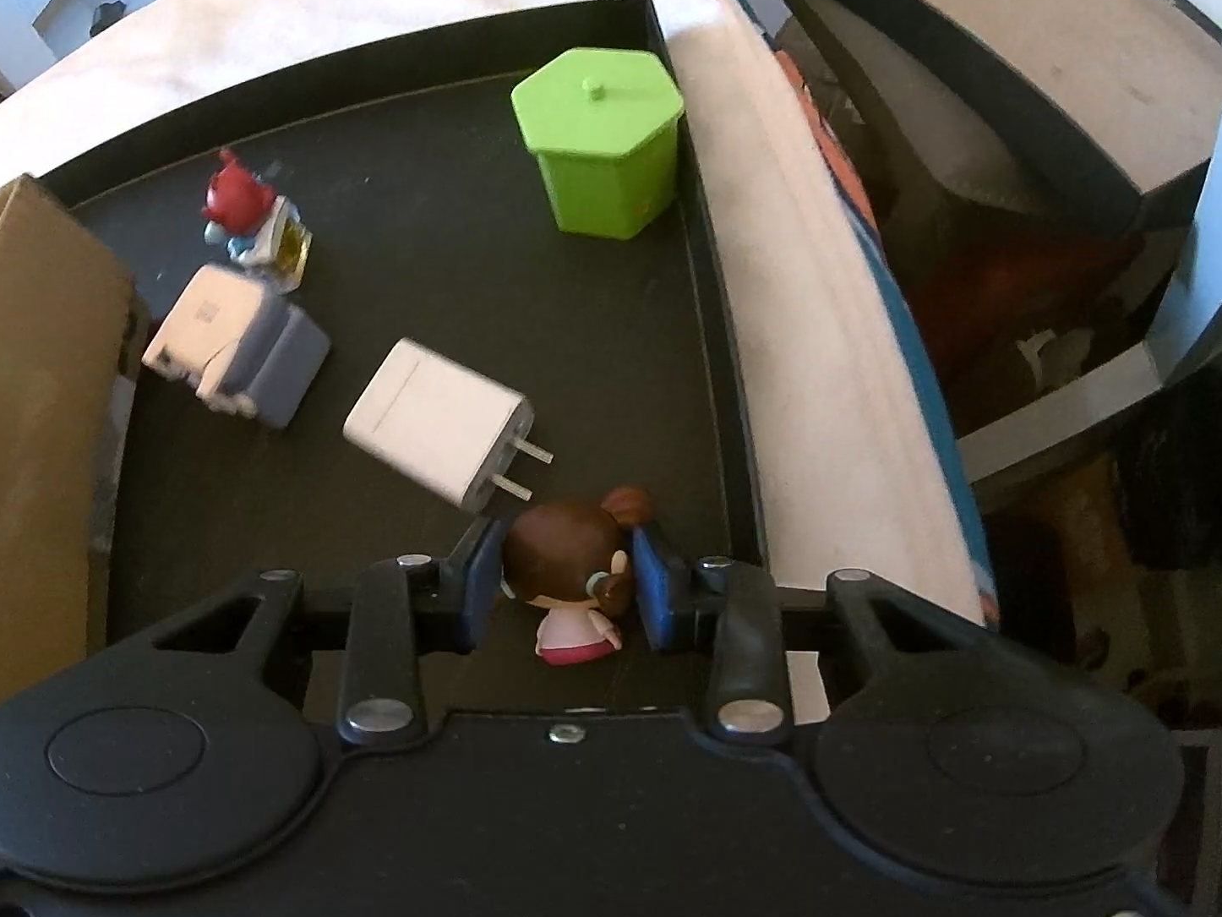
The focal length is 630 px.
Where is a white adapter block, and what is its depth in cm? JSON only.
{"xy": [429, 414], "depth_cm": 17.3}
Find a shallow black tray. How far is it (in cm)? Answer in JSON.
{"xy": [411, 174], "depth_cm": 24.0}
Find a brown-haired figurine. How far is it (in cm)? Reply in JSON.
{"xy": [565, 551], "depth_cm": 12.5}
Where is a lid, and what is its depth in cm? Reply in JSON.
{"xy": [593, 101], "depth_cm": 18.0}
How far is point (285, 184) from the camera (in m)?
0.253
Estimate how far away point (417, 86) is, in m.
0.261
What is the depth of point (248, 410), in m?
0.180
